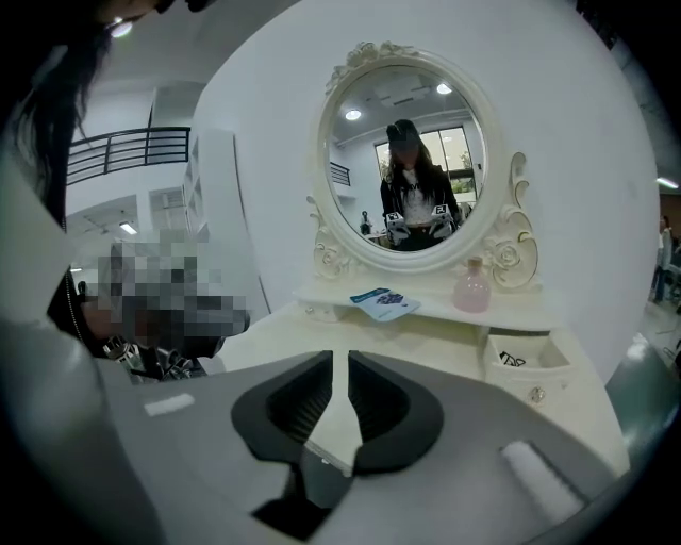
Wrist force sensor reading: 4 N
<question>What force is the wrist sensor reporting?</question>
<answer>The wrist sensor is reporting a force of 4 N.</answer>
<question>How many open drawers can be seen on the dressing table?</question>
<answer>Just one</answer>
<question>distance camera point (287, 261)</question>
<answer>79 centimeters.</answer>
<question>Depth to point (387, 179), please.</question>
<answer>41 centimeters.</answer>
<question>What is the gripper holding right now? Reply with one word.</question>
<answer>Nothing</answer>
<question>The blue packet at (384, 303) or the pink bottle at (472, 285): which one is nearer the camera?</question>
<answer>The pink bottle.</answer>
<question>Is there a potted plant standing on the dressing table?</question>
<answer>No, there is no potted plant on the dressing table.</answer>
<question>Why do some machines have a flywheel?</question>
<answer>A flywheel stores rotational energy and helps keep the machine's speed steady.</answer>
